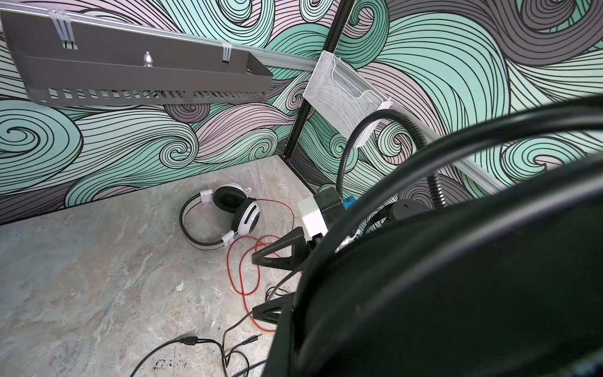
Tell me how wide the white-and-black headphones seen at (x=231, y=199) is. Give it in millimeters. Approximately 217 millimeters.
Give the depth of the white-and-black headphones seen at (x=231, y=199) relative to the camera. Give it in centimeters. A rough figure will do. The camera is 64 centimeters from the white-and-black headphones seen at (x=231, y=199).
